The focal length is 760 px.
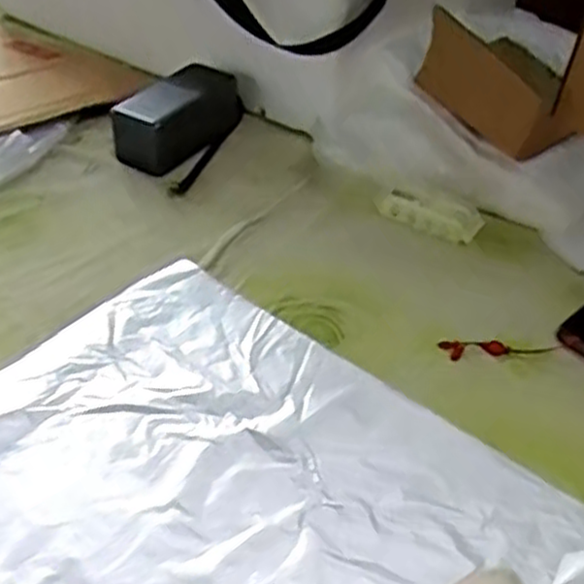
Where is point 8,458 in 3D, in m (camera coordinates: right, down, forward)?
(-0.171, 0.102, 0.456)

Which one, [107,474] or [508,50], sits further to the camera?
[508,50]

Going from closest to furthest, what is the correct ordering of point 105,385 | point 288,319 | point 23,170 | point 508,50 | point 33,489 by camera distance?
point 33,489 → point 105,385 → point 288,319 → point 23,170 → point 508,50

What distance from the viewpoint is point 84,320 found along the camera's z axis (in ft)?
1.822

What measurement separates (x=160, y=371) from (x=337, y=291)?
0.160 meters

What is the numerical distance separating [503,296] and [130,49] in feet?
2.723

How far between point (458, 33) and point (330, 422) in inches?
16.56

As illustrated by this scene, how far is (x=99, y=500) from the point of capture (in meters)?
0.436

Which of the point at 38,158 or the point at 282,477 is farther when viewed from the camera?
the point at 38,158

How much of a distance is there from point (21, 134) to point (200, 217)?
0.183 metres

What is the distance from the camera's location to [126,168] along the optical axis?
0.735 metres

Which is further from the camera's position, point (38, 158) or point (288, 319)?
point (38, 158)

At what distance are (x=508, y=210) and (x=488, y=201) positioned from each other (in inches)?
0.88

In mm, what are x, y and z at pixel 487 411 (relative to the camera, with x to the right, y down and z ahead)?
(136, 84, 515)

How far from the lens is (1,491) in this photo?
1.432 feet

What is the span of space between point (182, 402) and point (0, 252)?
221 millimetres

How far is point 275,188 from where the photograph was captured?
706mm

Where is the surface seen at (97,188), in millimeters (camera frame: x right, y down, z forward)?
(-174, -89, 712)

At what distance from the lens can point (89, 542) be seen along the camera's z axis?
41.5 centimetres

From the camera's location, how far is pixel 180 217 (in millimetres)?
674

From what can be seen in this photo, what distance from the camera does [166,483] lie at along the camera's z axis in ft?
1.471

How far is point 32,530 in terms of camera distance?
0.419 meters

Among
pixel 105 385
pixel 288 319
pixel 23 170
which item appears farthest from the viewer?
pixel 23 170
